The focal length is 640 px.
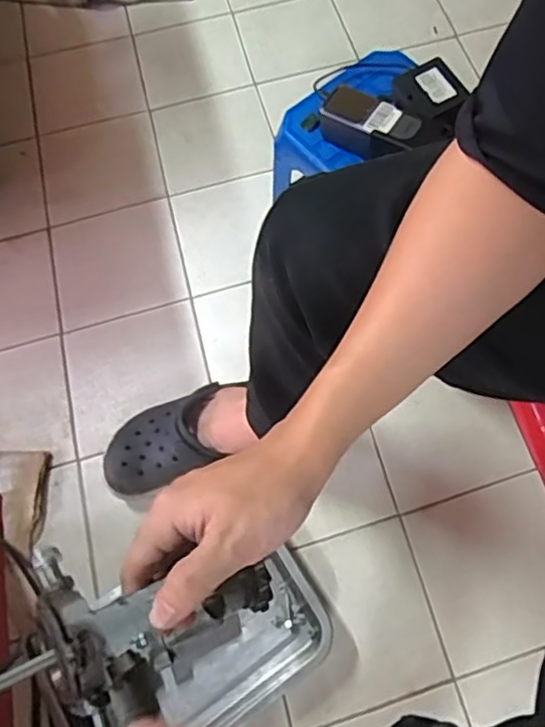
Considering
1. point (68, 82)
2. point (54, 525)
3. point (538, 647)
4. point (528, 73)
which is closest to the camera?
point (528, 73)

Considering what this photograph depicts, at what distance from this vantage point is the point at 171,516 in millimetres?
353

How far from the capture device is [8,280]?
108.0cm

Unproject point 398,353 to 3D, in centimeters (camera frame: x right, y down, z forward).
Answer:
(7.2, -0.6, 35.6)

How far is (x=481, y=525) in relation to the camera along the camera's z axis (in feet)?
2.826

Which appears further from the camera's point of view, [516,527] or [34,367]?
[34,367]

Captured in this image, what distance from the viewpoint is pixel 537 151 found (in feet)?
1.020

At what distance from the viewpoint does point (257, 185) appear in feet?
3.580

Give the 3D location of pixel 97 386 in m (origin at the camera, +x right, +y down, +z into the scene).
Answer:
(-0.256, 0.030, 0.998)

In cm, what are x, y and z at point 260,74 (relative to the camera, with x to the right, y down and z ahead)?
(-2.1, -55.9, 119.6)

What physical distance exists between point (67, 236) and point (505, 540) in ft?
2.727

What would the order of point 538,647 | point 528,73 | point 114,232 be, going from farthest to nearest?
point 114,232 > point 538,647 > point 528,73

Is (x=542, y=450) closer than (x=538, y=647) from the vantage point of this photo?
Yes

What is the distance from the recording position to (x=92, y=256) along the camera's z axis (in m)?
1.074

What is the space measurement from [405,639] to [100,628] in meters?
0.595

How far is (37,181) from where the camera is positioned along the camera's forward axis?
1.144 metres

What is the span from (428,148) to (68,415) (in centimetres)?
70.8

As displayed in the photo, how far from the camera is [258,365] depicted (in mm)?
632

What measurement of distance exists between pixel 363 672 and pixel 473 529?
22.4 cm

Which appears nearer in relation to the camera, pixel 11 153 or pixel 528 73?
pixel 528 73

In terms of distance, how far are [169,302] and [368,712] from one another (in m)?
0.628

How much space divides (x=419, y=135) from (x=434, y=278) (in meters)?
0.428

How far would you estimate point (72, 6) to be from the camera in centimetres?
132.3
